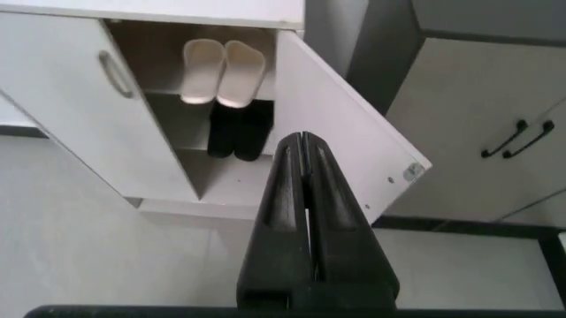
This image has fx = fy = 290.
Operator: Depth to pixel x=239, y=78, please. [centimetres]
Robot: It's roughly 62.4 centimetres from the lens.
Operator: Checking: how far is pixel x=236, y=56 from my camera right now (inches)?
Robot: Its depth is about 25.1 inches.
